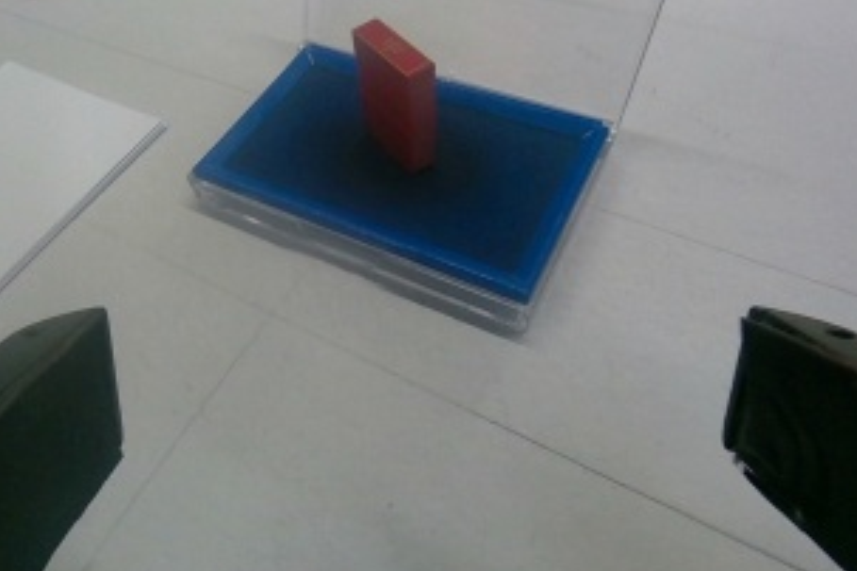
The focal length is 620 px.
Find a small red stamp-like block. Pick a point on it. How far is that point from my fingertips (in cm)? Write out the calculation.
Where the fingertips would meet: pixel (411, 337), depth ≈ 11.2 cm
Small red stamp-like block: pixel (397, 69), depth ≈ 18.6 cm
Ahead = object depth - fingertip depth = 18.6 - 11.2 = 7.4 cm
Right of the fingertips ≈ 0.2 cm
Down from the fingertips ≈ -7.6 cm
Total distance = sqrt(ahead^2 + right^2 + down^2) = sqrt(7.4^2 + 0.2^2 + (-7.6)^2) = 10.6 cm
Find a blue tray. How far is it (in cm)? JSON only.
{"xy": [470, 216], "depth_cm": 20.5}
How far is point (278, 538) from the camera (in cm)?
16.9
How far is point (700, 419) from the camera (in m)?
0.175
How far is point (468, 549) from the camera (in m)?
0.162
